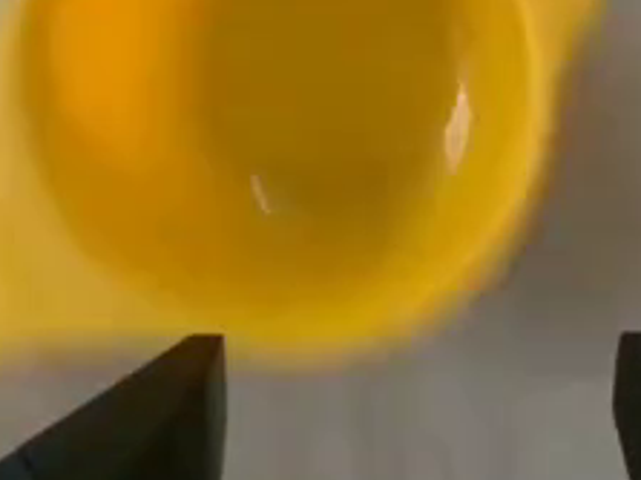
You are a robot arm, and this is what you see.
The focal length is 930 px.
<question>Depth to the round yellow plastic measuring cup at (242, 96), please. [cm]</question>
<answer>14.8</answer>
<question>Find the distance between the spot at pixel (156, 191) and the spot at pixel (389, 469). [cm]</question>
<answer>7.3</answer>
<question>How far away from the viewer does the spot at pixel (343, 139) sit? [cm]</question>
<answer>15.0</answer>
